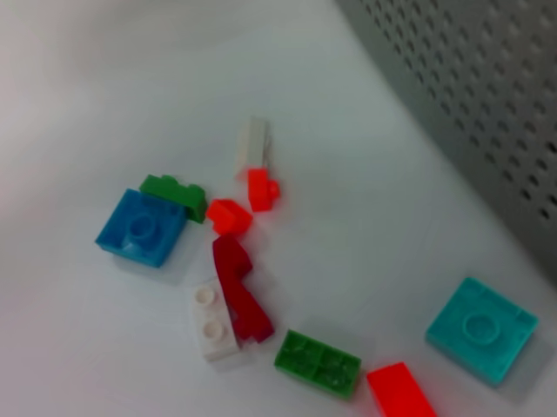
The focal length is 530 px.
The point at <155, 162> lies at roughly 28.4 cm from the camera.
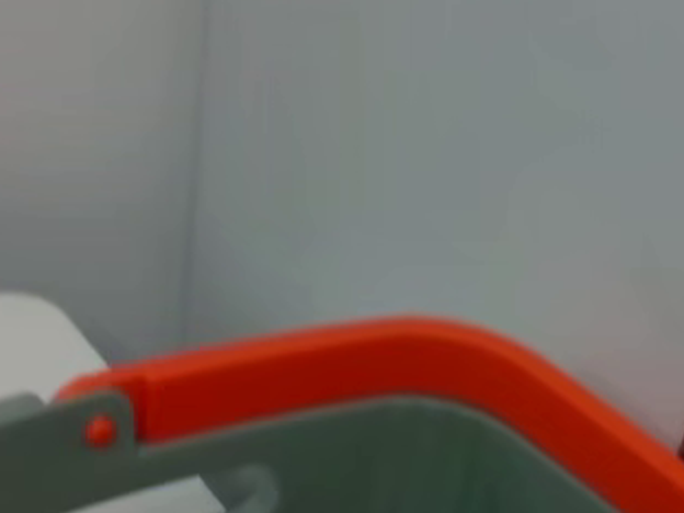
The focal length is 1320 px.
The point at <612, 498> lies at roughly 39.5 cm from the camera.
